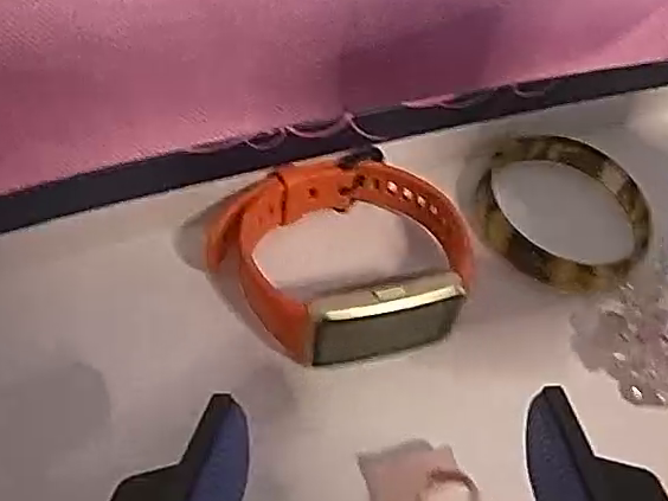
the orange watch at 408,312 aperture needed: 6.6 centimeters
the orange watch at 408,312 depth from viewpoint: 18.4 centimeters
